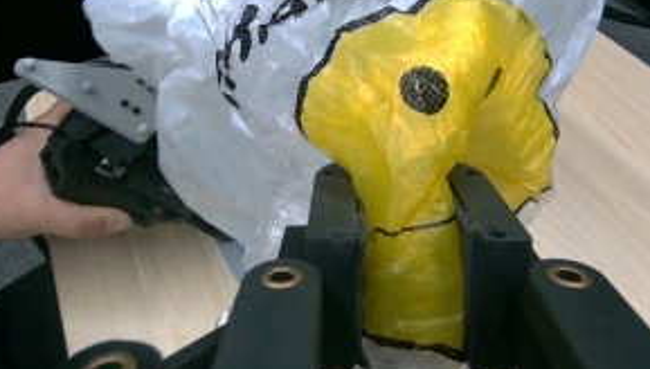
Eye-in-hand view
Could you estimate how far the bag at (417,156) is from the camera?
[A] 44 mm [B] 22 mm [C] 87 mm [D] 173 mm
C

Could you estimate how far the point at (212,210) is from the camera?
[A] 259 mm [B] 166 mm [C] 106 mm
A

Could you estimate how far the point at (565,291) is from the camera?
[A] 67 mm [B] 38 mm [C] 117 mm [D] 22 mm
A

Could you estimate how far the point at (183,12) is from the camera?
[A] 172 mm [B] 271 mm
A

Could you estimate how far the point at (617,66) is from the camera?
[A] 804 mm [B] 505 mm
B

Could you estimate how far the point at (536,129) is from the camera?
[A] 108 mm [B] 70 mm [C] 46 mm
A

